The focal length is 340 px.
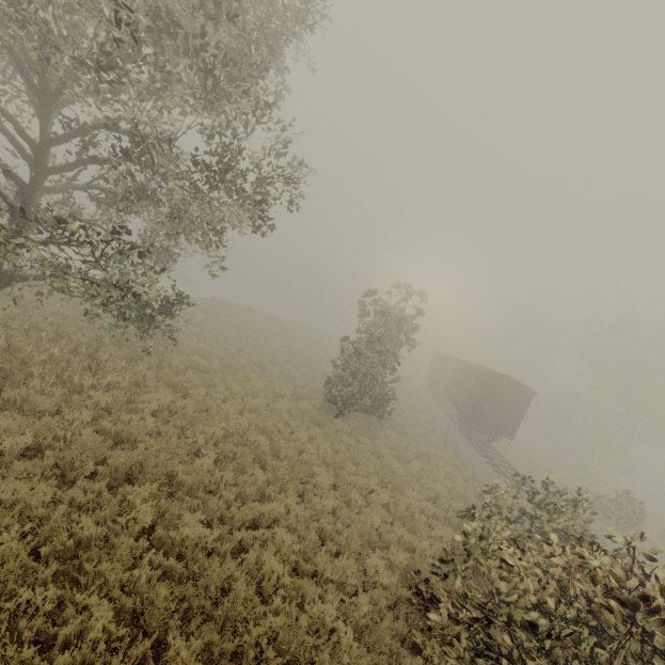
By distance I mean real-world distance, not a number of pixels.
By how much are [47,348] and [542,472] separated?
29568mm

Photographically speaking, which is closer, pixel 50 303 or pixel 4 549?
pixel 4 549

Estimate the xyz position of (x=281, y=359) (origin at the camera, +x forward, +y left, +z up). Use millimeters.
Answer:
(22621, 3384, -1810)

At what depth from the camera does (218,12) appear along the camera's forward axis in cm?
604

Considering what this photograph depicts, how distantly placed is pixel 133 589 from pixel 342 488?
6164 mm

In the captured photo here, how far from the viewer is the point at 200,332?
66.7 feet

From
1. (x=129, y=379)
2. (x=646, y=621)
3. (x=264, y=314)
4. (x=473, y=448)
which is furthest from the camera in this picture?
(x=264, y=314)

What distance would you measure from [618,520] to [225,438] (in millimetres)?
22246

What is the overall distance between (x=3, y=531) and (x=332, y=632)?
5256 mm

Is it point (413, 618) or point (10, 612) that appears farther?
point (413, 618)

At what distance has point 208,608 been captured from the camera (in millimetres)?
4977

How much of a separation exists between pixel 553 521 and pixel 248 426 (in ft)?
29.1

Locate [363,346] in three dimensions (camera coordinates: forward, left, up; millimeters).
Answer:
(17749, -1618, -755)

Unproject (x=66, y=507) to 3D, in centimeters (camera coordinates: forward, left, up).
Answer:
(558, 435, -288)

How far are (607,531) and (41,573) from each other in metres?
22.8

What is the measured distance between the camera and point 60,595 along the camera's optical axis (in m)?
4.45

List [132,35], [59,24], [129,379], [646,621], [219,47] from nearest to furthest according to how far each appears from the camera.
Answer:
1. [646,621]
2. [132,35]
3. [59,24]
4. [219,47]
5. [129,379]

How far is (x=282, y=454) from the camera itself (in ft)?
32.3

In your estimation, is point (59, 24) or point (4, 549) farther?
point (59, 24)

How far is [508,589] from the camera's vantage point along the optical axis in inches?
186

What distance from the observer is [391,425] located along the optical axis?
59.9 ft

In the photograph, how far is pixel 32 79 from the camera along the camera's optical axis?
7.91 meters
